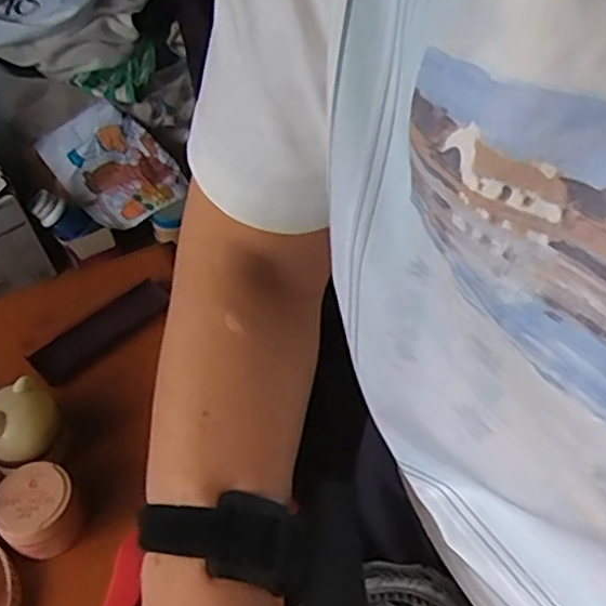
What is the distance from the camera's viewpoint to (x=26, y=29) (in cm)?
114.4

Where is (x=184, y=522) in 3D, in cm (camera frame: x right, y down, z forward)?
(-5.2, 9.6, 30.1)

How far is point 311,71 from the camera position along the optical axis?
24.4 centimetres

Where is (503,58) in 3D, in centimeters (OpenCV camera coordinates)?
(5.3, -6.5, 18.3)

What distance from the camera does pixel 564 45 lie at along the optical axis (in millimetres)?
167

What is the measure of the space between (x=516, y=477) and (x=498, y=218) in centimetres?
10.6

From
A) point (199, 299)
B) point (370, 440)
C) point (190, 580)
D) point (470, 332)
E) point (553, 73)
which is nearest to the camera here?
point (553, 73)

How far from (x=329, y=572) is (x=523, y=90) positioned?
237mm

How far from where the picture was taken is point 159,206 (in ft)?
3.378

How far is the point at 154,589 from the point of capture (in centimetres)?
30.2

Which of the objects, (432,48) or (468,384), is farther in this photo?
(468,384)

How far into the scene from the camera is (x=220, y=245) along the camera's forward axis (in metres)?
0.317

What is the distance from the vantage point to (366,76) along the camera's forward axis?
0.746ft

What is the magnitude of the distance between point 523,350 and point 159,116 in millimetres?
996

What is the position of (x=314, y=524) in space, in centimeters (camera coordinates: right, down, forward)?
(0.5, 10.6, 33.6)

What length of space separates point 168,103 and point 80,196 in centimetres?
22.8

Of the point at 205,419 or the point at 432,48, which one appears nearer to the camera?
the point at 432,48

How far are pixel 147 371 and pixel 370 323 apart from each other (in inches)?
18.50

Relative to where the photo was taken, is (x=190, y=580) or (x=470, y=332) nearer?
(x=470, y=332)

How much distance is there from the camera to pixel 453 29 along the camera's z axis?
7.66 inches

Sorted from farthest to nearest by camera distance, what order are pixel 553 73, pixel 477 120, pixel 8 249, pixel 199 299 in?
pixel 8 249
pixel 199 299
pixel 477 120
pixel 553 73

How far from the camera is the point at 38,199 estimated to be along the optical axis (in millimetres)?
956

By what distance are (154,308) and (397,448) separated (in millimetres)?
485
